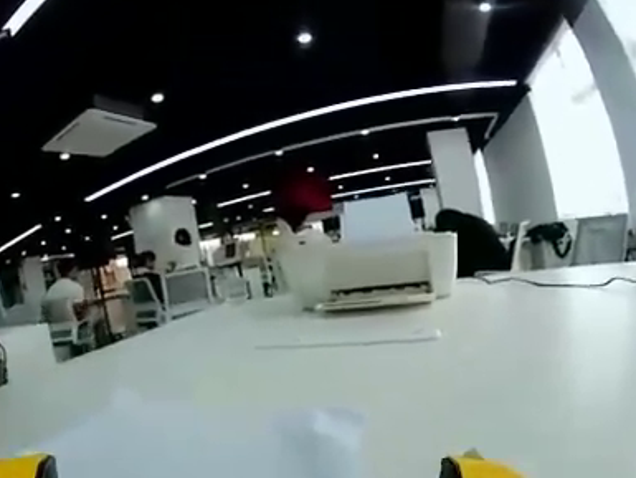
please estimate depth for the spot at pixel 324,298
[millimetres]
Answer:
846 mm
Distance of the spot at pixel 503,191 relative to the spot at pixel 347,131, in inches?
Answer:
112.0 in
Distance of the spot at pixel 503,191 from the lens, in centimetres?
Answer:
546.0 cm
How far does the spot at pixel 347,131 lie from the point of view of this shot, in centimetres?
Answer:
529.4 cm
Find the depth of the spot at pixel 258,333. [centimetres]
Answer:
66.9 cm
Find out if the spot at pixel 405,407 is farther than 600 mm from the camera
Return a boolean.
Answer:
False
